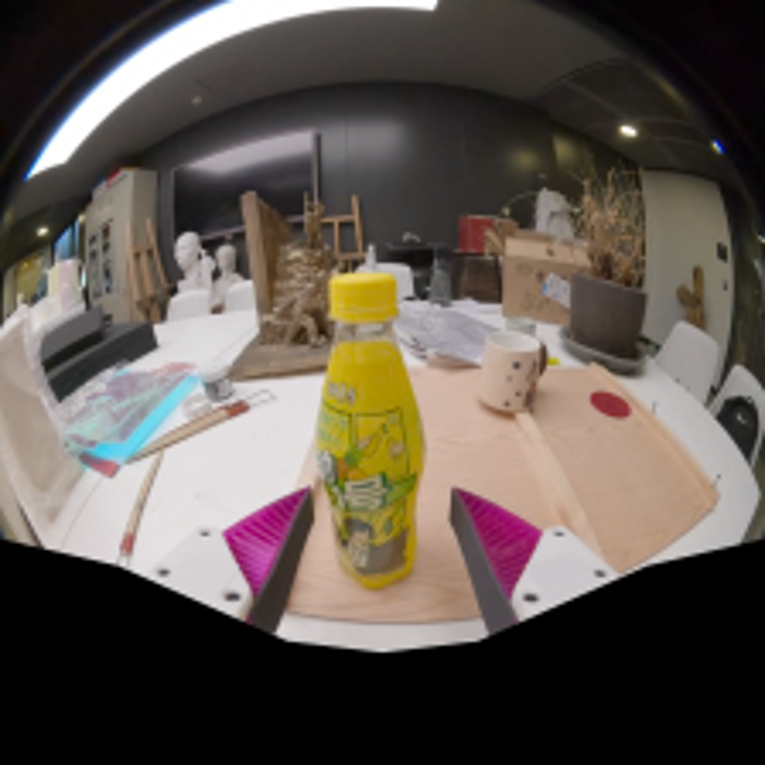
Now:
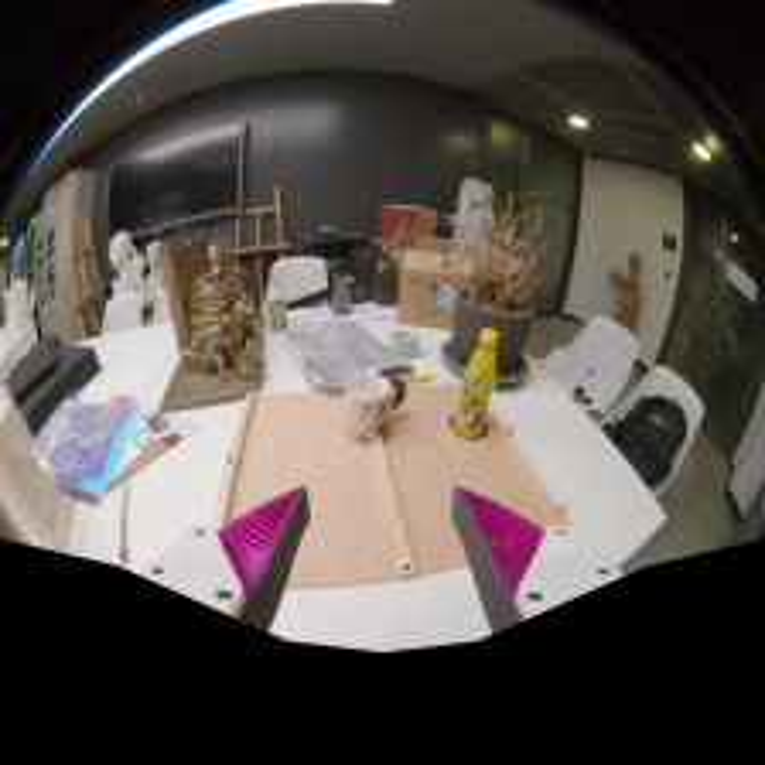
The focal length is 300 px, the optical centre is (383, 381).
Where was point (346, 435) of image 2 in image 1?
[482, 408]
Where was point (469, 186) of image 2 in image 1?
[545, 196]
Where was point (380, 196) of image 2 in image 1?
[456, 210]
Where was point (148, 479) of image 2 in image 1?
[192, 452]
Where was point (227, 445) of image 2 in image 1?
[313, 418]
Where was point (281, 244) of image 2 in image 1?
[361, 253]
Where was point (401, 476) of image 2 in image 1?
[560, 455]
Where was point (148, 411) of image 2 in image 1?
[210, 375]
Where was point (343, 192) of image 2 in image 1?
[421, 204]
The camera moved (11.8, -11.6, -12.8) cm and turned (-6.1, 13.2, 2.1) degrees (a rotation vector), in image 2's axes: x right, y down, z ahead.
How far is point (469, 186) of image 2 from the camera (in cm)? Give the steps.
Match in image 1: (545, 196)
Lens distortion: too large to triangulate
Depth ~ 198.8 cm
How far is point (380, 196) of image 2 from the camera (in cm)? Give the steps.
Match in image 1: (456, 210)
Lens distortion: too large to triangulate
Depth ~ 227.3 cm
